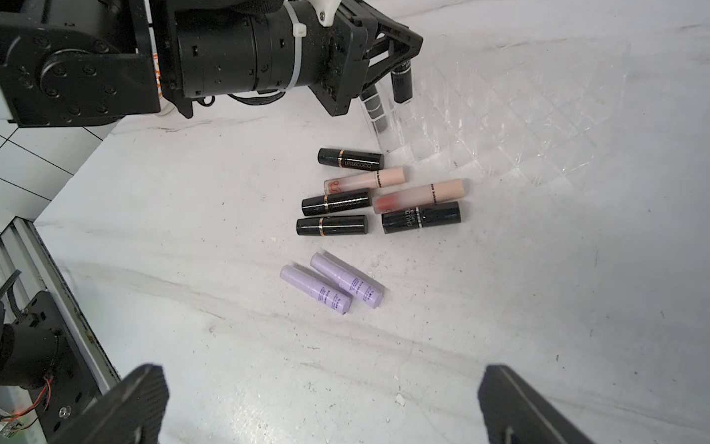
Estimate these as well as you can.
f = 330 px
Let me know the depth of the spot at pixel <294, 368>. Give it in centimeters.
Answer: 33.9 centimeters
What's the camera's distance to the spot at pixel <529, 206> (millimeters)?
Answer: 336 millimeters
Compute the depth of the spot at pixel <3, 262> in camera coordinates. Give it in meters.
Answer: 0.510 meters
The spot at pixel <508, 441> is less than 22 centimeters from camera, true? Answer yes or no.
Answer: yes
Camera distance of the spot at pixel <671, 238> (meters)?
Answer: 0.299 meters
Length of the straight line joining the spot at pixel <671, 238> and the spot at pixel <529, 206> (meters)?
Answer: 0.101 meters
